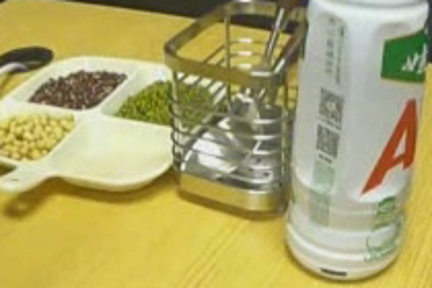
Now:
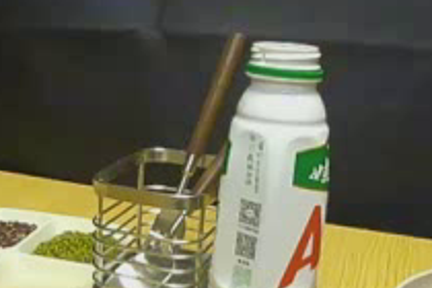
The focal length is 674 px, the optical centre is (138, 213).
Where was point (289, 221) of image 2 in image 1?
[376, 116]
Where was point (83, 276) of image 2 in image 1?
[166, 143]
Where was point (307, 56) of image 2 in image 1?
out of view
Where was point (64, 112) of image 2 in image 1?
out of view
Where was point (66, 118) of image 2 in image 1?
out of view
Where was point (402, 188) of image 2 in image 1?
out of view
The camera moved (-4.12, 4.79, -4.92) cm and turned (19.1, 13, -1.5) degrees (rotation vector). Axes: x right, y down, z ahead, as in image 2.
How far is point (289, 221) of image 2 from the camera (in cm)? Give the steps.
Same point in image 1: (376, 116)
Lens distortion: too large to triangulate
Estimated depth ≈ 34.7 cm
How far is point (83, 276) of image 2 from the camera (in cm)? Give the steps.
Same point in image 1: (166, 143)
Lens distortion: too large to triangulate
Estimated depth ≈ 47.5 cm
